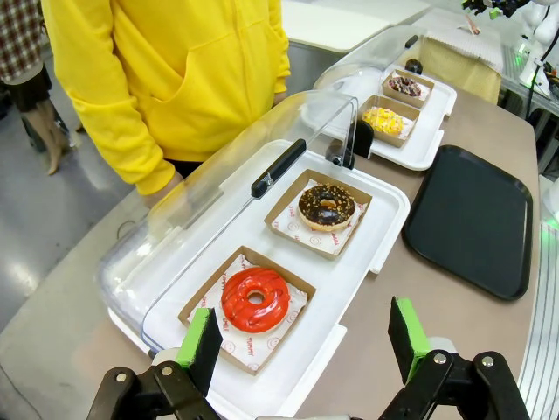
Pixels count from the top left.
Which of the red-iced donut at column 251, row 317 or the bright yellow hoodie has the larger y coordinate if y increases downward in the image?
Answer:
The red-iced donut
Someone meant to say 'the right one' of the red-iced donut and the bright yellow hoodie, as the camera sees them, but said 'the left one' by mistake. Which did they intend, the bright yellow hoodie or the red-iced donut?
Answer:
The red-iced donut
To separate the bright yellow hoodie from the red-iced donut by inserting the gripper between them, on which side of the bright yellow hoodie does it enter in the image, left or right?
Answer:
Right
